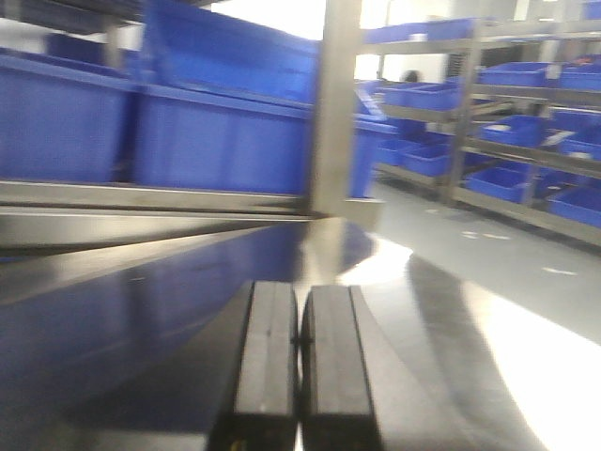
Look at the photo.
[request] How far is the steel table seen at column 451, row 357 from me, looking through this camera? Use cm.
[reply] about 39.2 cm
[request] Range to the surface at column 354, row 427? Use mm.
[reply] about 71 mm
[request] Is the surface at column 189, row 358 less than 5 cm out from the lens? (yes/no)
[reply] no
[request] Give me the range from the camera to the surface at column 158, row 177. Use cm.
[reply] about 69.9 cm
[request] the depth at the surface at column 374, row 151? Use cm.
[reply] about 87.8 cm
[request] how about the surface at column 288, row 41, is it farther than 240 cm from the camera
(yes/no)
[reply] no
